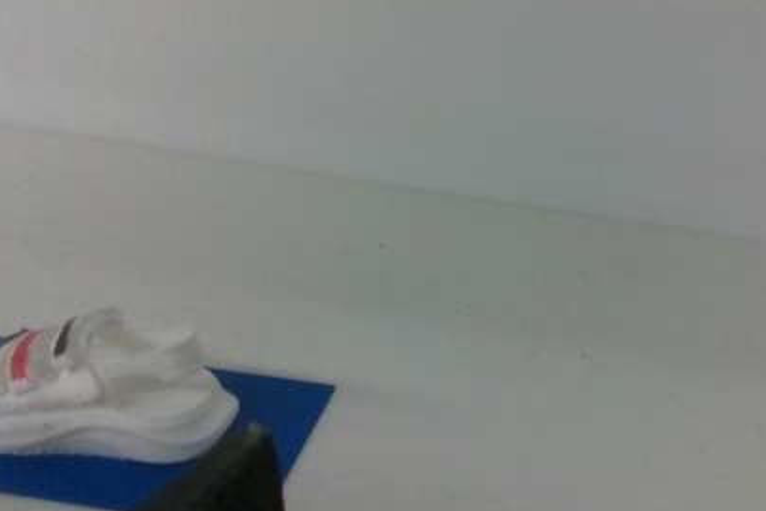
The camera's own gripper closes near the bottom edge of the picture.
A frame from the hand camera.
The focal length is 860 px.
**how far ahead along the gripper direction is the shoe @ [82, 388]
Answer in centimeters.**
20.7

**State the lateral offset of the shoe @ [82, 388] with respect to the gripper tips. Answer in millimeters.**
174 to the left

